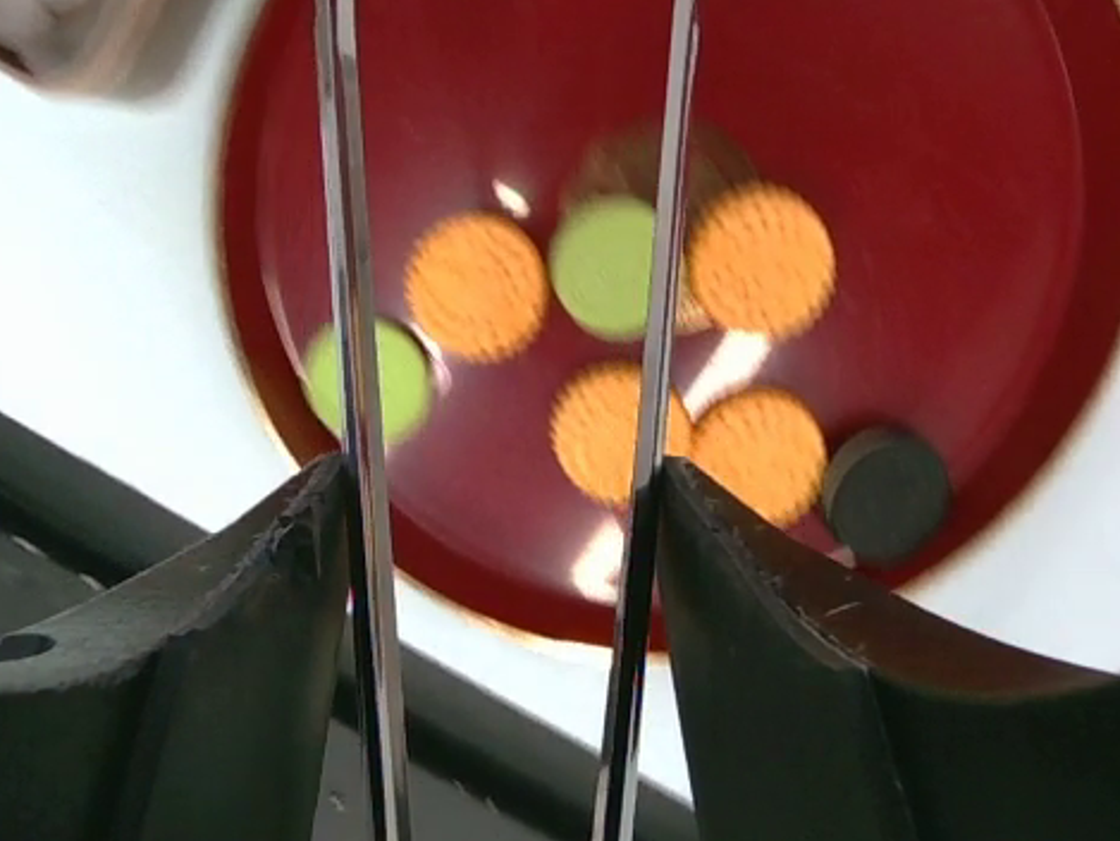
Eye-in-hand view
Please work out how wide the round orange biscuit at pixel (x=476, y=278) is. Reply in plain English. Approximately 50 mm.
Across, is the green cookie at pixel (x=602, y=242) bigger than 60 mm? no
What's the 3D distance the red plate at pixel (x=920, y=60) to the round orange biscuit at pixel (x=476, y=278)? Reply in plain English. I'd say 163 mm.
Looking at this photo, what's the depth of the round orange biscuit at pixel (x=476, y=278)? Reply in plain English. I'd estimate 316 mm.
